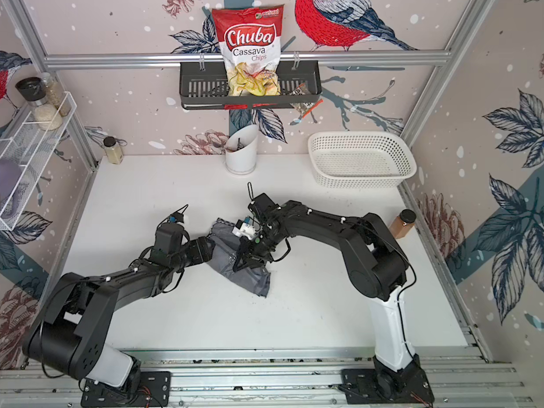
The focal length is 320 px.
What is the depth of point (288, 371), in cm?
78.0
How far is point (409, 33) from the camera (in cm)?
92.0
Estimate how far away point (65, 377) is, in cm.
45.1
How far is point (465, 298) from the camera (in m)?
0.93
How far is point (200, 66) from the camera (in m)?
0.93
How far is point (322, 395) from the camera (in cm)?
73.8
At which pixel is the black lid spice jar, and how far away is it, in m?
(33, 90), 0.791 m
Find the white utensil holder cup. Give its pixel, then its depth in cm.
(241, 150), 108.6 cm
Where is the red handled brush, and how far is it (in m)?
(298, 121), 1.179 m
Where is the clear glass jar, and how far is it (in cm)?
(55, 95), 86.7 cm
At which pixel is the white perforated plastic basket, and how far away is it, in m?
(345, 158), 1.231 m
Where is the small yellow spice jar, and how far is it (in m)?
(113, 149), 1.181 m
